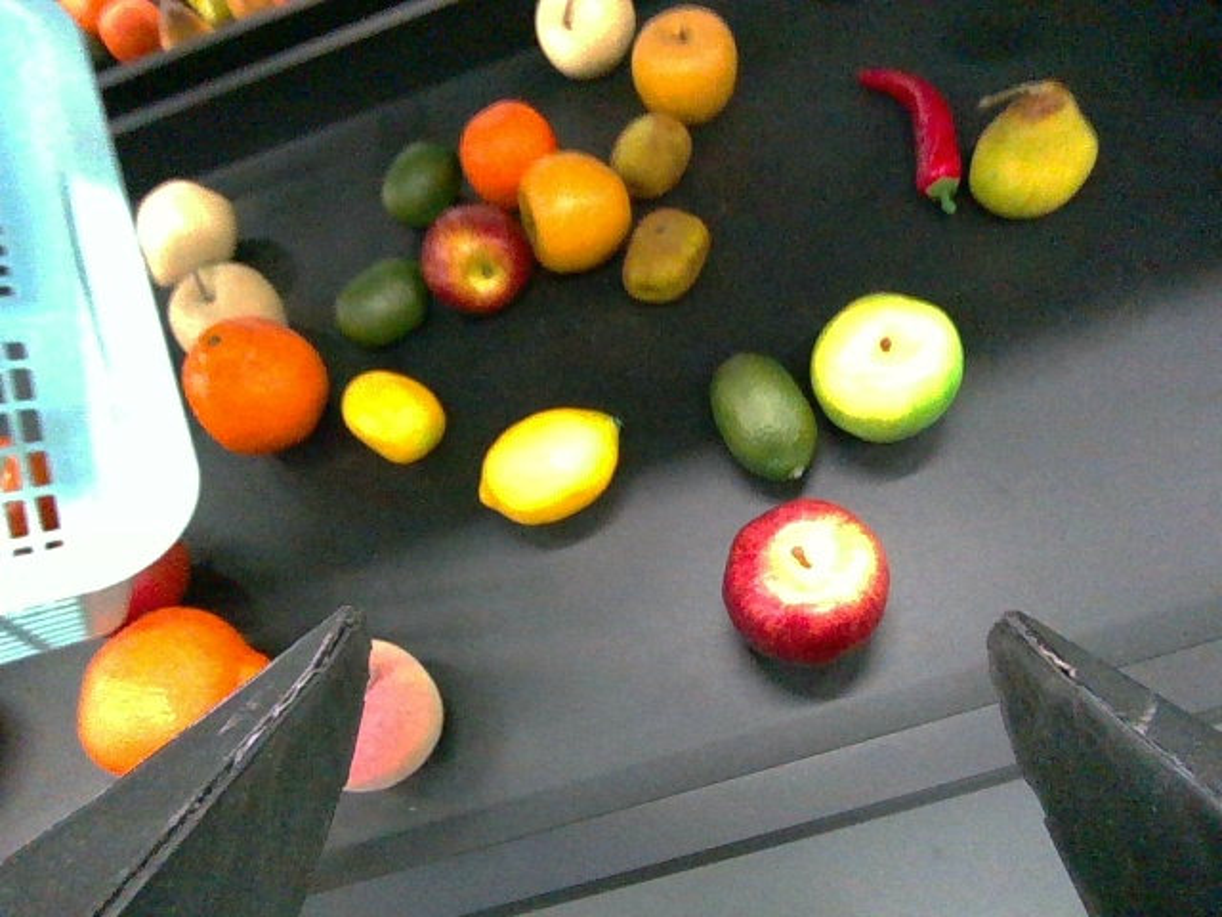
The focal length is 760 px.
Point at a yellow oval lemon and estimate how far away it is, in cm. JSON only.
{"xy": [552, 467], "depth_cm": 44.9}
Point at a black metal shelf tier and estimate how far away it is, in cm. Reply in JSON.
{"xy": [1087, 459], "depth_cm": 43.2}
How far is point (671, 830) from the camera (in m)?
0.328
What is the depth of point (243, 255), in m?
0.718
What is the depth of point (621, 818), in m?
0.334
